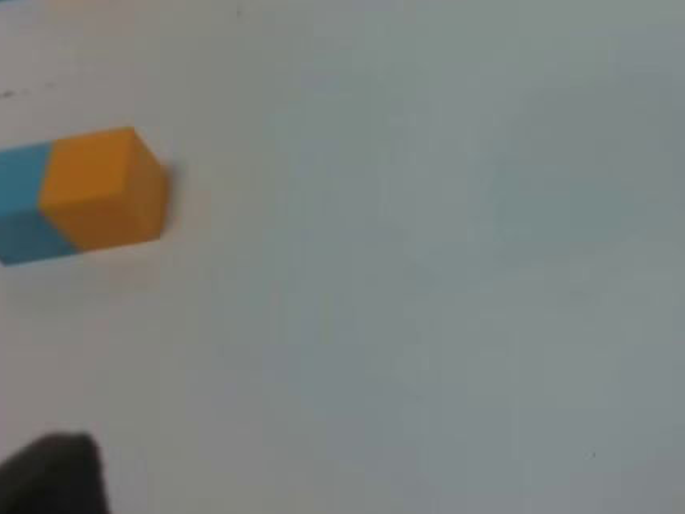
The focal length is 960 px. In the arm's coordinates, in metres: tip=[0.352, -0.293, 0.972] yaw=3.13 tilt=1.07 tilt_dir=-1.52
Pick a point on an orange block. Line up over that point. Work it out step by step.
Orange block: pixel (106, 184)
Spot straight below the gripper: below the image
Error right in the image ≈ -0.163 m
Error up in the image ≈ 0.197 m
Image right, in the arm's axes = (cos(yaw), sin(yaw)) = (cos(3.13), sin(3.13)) = (-1.000, 0.012)
Image up, in the arm's axes = (-sin(yaw), cos(yaw)) = (-0.012, -1.000)
Move = error right × image right + error up × image up = -0.163 × (-1.000, 0.012) + 0.197 × (-0.012, -1.000) = (0.161, -0.199) m
New position = tip + move = (0.352, -0.293) + (0.161, -0.199) = (0.513, -0.492) m
Distance to move = √(0.161² + (-0.199)²) = 0.256 m
Lined up already (within 0.02 m)? 0.256 ≥ 0.02, so no
